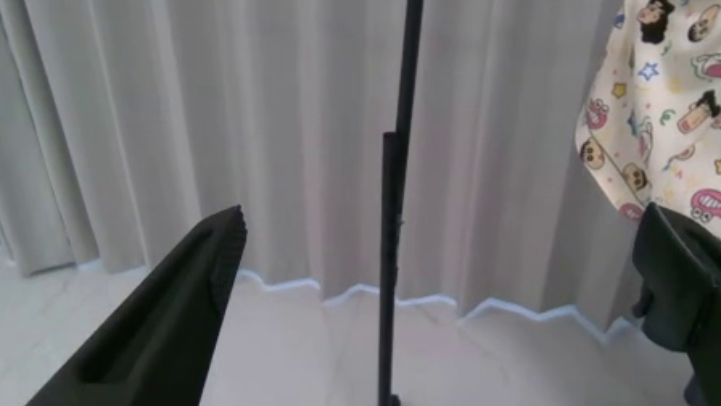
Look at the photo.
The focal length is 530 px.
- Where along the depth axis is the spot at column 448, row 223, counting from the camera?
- 4.7 feet
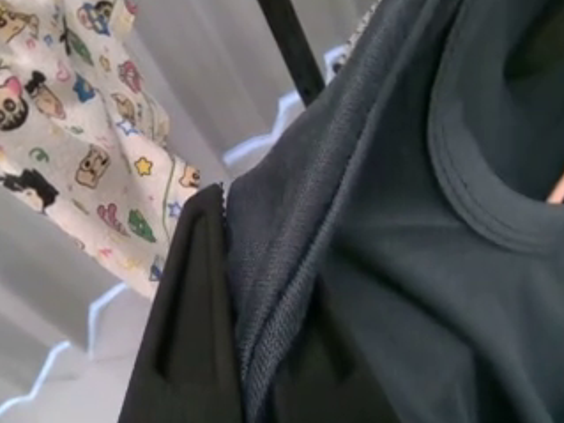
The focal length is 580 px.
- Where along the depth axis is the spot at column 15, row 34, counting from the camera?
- 1.6 feet
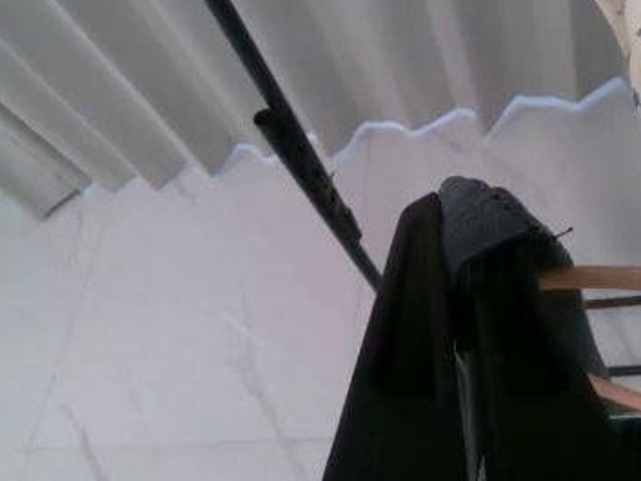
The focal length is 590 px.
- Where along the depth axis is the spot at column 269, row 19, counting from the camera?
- 4.1 feet
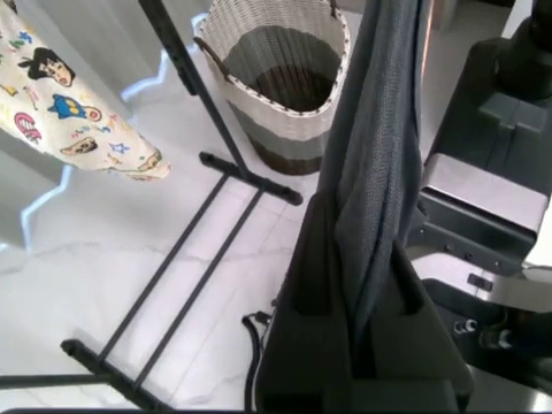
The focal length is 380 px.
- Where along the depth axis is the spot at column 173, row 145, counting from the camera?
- 4.5 feet
